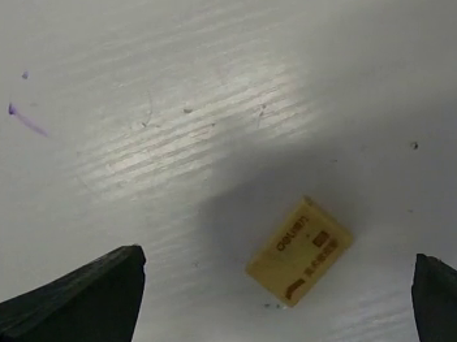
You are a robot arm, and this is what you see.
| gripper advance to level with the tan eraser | 0.6 inches. |
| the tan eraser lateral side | Right. |
